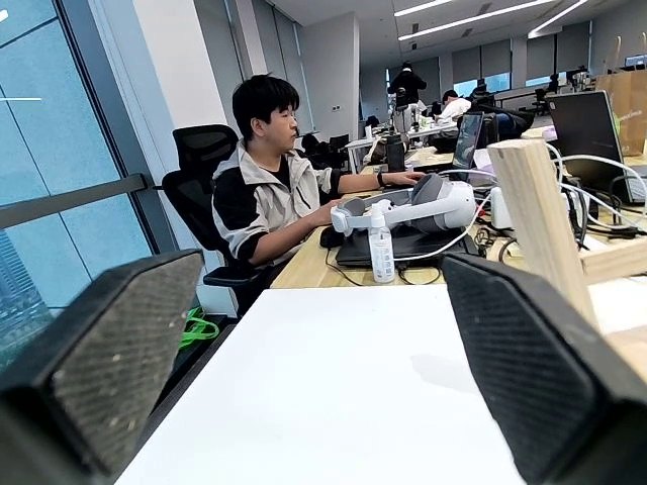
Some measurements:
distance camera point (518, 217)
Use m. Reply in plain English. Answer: Around 0.203 metres.
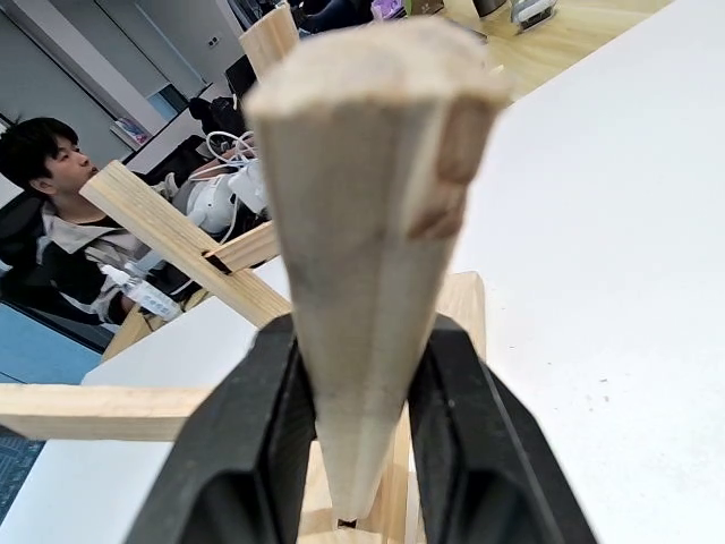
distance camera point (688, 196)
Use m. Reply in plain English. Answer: Around 0.227 metres.
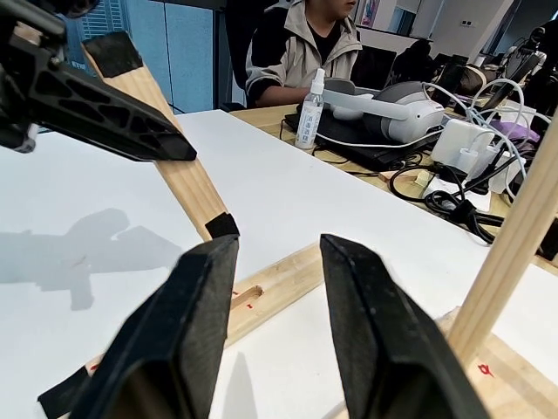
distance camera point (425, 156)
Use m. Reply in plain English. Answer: Around 0.580 metres.
